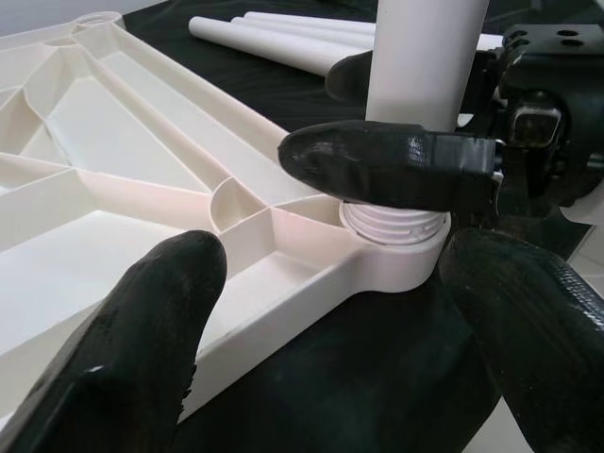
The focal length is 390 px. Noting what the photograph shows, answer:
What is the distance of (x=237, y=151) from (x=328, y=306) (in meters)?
0.135

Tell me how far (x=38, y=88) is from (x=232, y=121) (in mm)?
180

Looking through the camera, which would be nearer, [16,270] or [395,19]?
[395,19]

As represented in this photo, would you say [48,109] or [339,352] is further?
[48,109]

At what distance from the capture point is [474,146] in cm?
10.8

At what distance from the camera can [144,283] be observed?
69mm

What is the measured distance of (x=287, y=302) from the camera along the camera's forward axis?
15.4 cm

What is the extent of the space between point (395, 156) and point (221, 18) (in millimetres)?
473

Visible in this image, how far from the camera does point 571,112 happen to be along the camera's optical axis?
0.358 feet

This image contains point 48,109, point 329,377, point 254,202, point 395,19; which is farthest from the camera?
point 48,109

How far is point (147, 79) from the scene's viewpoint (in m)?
0.352

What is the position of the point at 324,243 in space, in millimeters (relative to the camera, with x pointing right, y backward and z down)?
(7, -177, 8)

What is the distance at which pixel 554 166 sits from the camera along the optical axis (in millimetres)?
118

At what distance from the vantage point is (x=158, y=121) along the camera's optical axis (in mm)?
276

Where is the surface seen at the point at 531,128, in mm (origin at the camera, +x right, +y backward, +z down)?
(67, -115, -29)

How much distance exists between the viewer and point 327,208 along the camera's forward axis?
0.188 metres

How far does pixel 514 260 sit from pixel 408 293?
11.6 centimetres

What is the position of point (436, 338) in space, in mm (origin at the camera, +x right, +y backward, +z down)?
(57, -172, 51)

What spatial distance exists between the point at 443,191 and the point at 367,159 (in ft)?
0.081

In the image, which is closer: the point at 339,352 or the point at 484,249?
the point at 484,249

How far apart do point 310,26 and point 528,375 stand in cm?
42.8

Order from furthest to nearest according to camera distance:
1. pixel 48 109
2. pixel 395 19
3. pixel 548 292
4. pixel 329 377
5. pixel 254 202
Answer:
1. pixel 48 109
2. pixel 254 202
3. pixel 329 377
4. pixel 395 19
5. pixel 548 292

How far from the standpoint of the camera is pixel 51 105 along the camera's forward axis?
313mm
